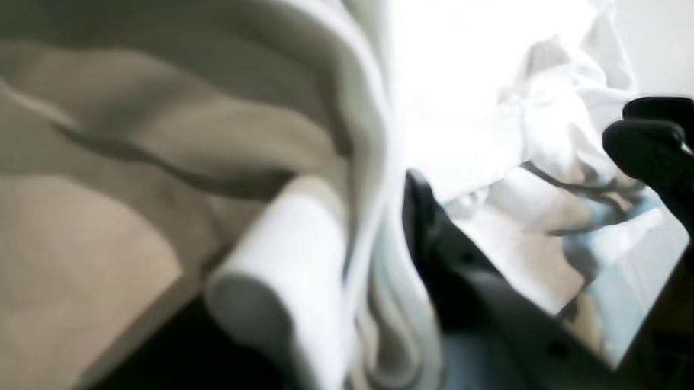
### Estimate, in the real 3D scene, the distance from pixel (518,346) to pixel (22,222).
0.161 meters

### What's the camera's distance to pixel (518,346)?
0.063 meters

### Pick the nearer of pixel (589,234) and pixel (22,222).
Pixel (22,222)

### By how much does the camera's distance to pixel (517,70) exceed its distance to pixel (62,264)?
0.140 meters

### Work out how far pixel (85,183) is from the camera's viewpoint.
0.152 meters

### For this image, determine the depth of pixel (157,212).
0.160 meters

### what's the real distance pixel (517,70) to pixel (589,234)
0.132 meters

